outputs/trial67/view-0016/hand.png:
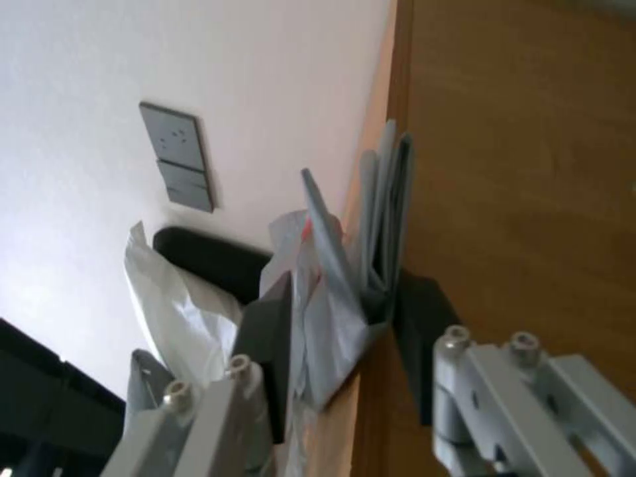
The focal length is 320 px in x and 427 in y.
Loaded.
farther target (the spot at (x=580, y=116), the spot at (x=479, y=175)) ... The spot at (x=580, y=116).
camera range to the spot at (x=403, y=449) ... 5 inches.
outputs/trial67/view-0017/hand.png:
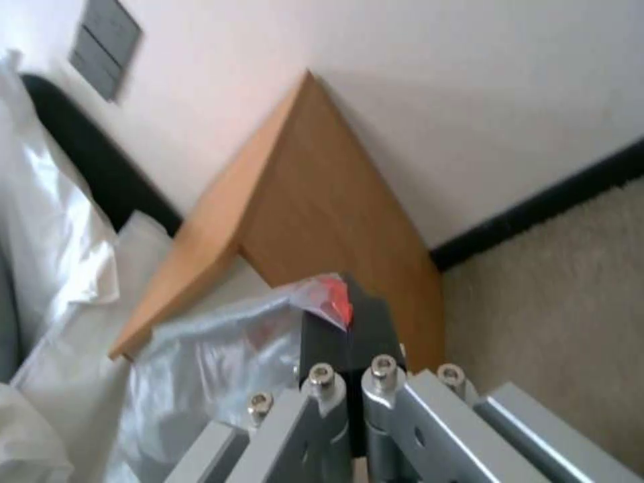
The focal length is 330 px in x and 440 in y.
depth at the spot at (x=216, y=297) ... 15 inches.
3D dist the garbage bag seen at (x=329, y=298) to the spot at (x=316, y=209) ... 13 inches.
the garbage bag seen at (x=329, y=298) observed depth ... 5 inches.
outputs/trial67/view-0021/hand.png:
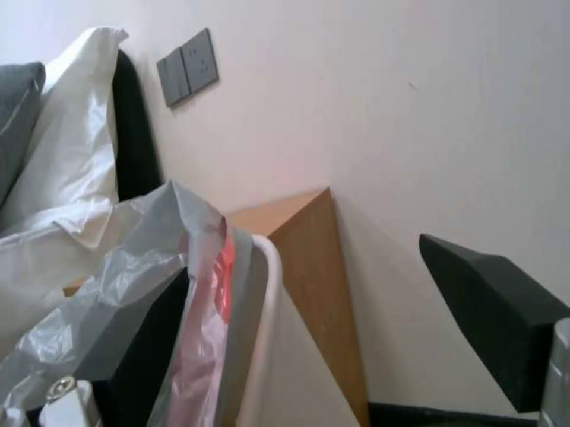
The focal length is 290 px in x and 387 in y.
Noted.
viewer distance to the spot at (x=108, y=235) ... 25 inches.
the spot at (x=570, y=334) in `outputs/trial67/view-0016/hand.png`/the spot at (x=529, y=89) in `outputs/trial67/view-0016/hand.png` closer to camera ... The spot at (x=570, y=334) in `outputs/trial67/view-0016/hand.png`.
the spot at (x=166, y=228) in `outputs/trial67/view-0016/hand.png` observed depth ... 27 inches.
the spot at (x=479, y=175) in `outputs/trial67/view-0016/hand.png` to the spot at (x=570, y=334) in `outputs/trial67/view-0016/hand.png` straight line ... 3 inches.
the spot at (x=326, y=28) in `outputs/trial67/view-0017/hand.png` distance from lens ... 20 inches.
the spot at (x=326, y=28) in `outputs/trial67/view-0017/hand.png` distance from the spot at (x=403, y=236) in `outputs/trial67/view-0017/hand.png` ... 12 inches.
